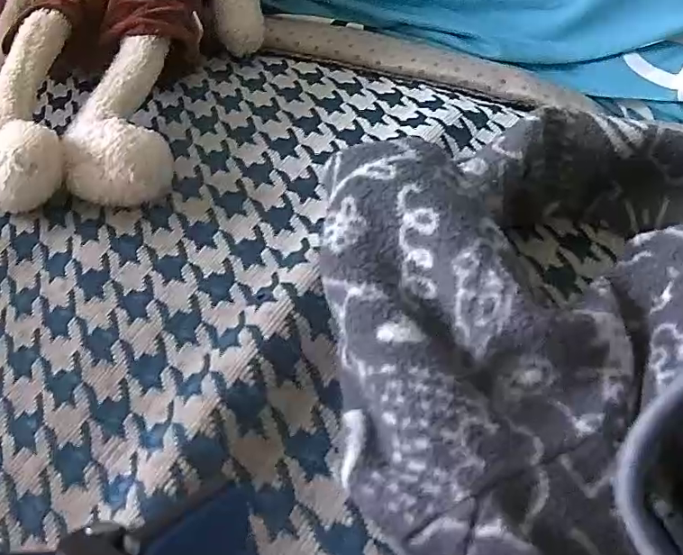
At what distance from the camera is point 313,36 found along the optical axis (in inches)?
15.12

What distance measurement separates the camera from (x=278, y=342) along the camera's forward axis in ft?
0.73

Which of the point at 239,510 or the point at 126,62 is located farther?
the point at 126,62

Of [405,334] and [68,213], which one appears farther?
[68,213]

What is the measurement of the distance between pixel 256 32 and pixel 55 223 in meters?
0.16

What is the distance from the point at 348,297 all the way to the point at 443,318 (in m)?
0.03

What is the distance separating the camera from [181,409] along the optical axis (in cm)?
20.7

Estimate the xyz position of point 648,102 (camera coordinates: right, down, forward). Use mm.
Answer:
(168, -102, 341)

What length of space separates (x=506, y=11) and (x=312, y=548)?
0.31 meters

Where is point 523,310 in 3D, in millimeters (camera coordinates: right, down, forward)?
(47, 8, 169)

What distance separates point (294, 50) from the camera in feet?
1.26

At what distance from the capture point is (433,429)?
15.8 cm

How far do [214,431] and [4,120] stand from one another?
0.19 meters

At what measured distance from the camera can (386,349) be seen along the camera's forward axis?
17.2 centimetres

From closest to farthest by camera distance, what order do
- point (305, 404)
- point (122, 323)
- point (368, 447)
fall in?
point (368, 447) → point (305, 404) → point (122, 323)

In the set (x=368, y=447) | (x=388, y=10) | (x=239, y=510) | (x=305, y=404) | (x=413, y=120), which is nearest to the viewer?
(x=239, y=510)

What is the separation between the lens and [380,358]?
6.78 inches

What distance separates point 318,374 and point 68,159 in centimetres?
15.4

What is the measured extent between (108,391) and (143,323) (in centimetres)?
3.1

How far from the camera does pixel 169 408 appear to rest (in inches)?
8.39

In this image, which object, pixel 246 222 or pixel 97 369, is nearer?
pixel 97 369

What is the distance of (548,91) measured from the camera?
0.35 meters

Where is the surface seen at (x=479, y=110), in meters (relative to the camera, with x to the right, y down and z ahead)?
(0.070, -0.088, 0.339)
